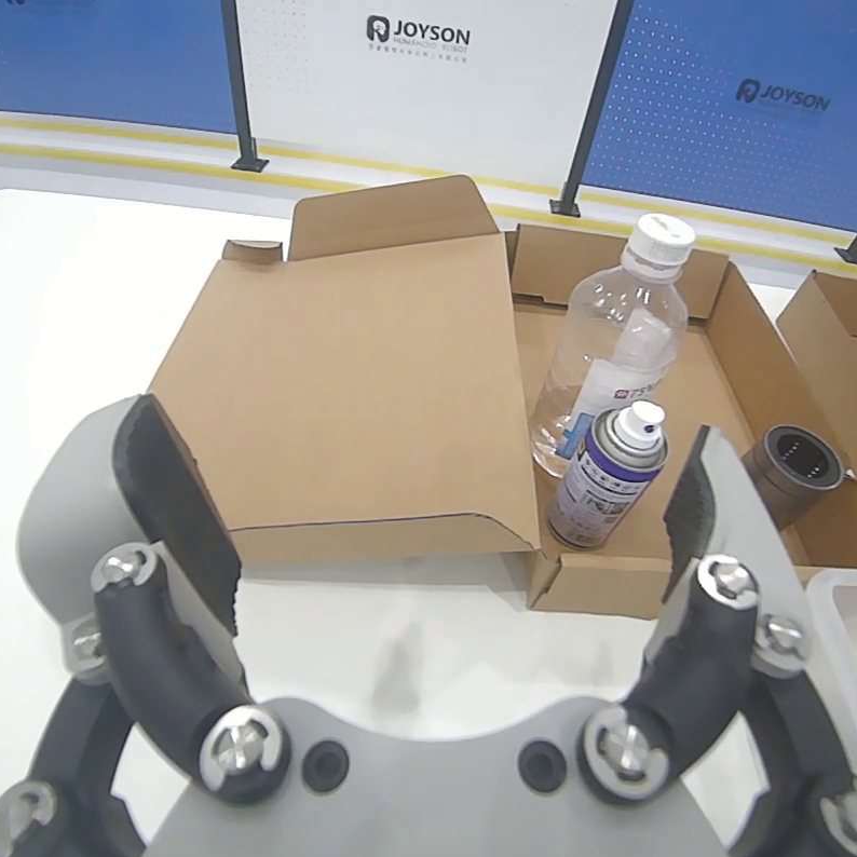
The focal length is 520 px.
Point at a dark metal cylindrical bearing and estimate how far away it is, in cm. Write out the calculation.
Position in the image: (791, 467)
Endpoints: (763, 436), (816, 502)
Apparent span = sqrt((816 - 763)^2 + (502 - 436)^2) = 85 px
Real span ≈ 4.9 cm
Distance = focal length * real span / apparent span = 520 * 4.9 / 85 = 30.0 cm
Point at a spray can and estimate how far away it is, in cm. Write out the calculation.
Position in the image: (623, 451)
Endpoints: (576, 455), (642, 491)
Apparent span = sqrt((642 - 576)^2 + (491 - 455)^2) = 75 px
Real span ≈ 3.9 cm
Distance = focal length * real span / apparent span = 520 * 3.9 / 75 = 27.0 cm
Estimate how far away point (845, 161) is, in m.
2.122
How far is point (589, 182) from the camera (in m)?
2.308
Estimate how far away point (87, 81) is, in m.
2.127
